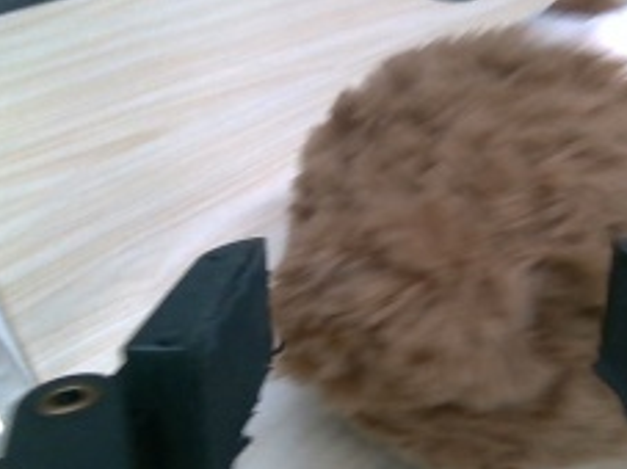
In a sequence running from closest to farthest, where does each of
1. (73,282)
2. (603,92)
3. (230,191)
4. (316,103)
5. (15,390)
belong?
(603,92), (15,390), (73,282), (230,191), (316,103)

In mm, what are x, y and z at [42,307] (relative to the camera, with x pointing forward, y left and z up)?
(217, 92, -25)

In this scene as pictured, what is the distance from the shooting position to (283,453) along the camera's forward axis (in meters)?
0.19

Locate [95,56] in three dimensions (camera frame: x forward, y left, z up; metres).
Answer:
(0.303, 0.103, 0.085)

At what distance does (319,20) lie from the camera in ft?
1.08

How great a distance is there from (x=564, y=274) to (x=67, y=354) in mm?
165

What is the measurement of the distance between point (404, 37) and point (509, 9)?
0.07m

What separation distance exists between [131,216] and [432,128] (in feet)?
0.48

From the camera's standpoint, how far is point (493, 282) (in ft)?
0.36

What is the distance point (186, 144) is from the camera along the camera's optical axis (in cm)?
26.8

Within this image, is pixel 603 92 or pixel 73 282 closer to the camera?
pixel 603 92

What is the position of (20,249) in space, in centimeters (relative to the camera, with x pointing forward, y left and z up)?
(23.2, 10.6, -0.6)

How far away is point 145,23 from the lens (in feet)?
1.05

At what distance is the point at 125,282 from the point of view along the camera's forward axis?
22.4 cm

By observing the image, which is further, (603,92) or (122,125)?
(122,125)

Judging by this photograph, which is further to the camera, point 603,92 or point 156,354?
point 603,92

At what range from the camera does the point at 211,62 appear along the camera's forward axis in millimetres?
304

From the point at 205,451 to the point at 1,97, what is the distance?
25.9cm

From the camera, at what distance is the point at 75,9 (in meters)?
0.33

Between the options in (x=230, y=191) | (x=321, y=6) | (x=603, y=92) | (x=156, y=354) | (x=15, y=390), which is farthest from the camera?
(x=321, y=6)

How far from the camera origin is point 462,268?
0.11 m

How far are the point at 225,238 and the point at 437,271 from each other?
136mm

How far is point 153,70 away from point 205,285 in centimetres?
23.7
